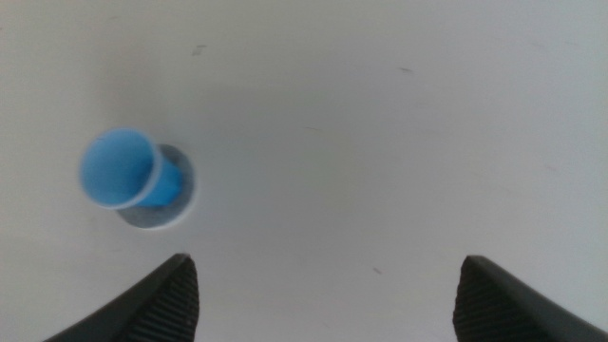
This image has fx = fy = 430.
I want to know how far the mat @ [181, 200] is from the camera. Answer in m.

0.430

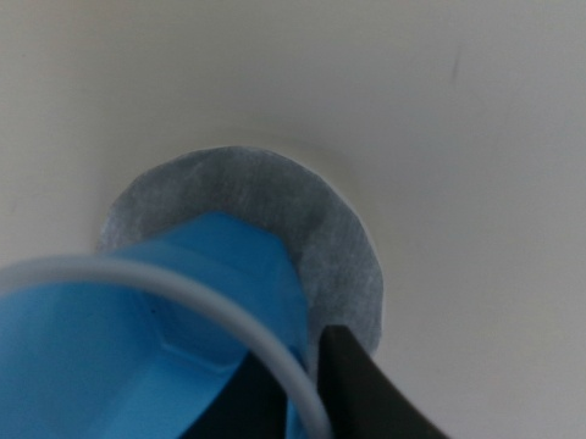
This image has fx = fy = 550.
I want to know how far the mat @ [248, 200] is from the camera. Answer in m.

0.154

